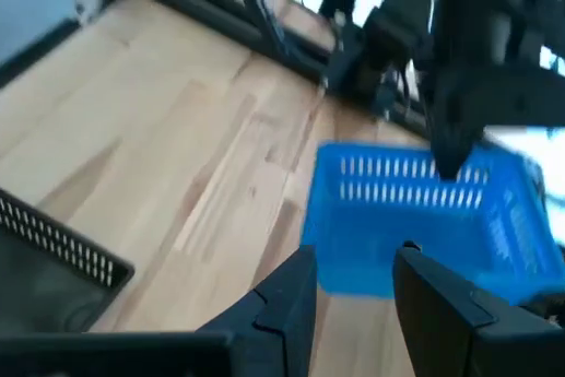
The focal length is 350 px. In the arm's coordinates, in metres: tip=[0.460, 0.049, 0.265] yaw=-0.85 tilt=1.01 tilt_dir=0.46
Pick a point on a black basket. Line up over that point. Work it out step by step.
Black basket: pixel (46, 280)
Where the gripper would land: (219, 373)
Offset right in the image ≈ -0.157 m
Offset up in the image ≈ 0.062 m
Image right, in the arm's axes = (cos(yaw), sin(yaw)) = (cos(-0.85), sin(-0.85)) = (0.660, -0.751)
Image up, in the arm's axes = (-sin(yaw), cos(yaw)) = (0.751, 0.660)
Move = offset right * image right + offset up * image up = -0.157 * (0.660, -0.751) + 0.062 * (0.751, 0.660) = (-0.057, 0.159) m
Goal = tip + move = (0.460, 0.049) + (-0.057, 0.159) = (0.403, 0.208) m
Length of the move = sqrt((-0.057)^2 + 0.159^2) = 0.169 m
Lined up already (within 0.02 m)? 0.169 >= 0.02, so no
